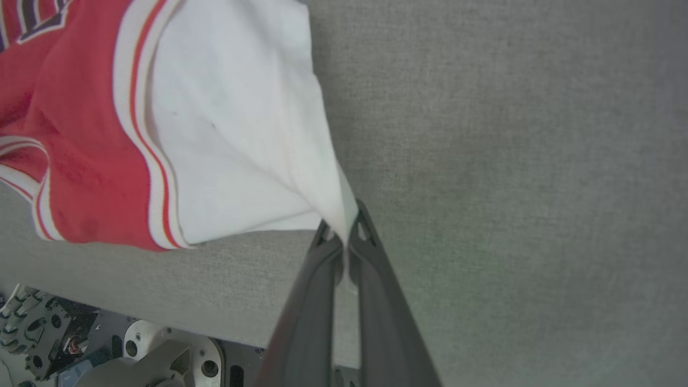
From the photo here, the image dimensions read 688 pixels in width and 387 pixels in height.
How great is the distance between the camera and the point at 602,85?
11.2 cm

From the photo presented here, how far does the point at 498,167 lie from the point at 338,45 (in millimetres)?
96

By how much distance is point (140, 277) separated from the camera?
16.6cm

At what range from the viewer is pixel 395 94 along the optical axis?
0.125m

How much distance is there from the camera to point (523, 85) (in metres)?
0.117

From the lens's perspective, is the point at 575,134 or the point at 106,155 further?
the point at 106,155

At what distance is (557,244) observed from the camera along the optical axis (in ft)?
0.396

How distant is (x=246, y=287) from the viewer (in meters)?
0.151

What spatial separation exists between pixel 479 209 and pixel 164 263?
0.183 m

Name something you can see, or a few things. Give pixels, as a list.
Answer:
- garment [225,135]

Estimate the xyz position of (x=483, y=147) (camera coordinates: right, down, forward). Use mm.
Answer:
(66, -20, 122)

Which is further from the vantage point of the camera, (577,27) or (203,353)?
(203,353)

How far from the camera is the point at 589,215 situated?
117 mm

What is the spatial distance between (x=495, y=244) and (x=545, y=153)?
0.048 meters

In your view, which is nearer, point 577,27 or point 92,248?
point 577,27

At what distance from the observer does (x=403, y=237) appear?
132 mm

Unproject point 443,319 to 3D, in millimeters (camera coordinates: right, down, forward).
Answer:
(52, 66, 134)

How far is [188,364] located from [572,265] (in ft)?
1.643
